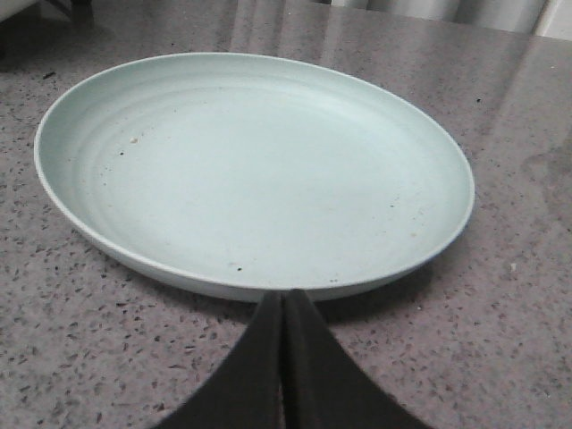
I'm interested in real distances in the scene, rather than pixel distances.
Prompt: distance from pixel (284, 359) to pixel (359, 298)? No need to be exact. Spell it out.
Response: Eighty-nine millimetres

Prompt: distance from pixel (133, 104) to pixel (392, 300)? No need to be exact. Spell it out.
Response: One hundred eighty millimetres

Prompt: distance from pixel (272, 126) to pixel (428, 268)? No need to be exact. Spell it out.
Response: One hundred thirty millimetres

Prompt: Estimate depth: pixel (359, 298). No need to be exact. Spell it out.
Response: One hundred seventy-five millimetres

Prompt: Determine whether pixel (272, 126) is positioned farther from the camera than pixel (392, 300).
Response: Yes

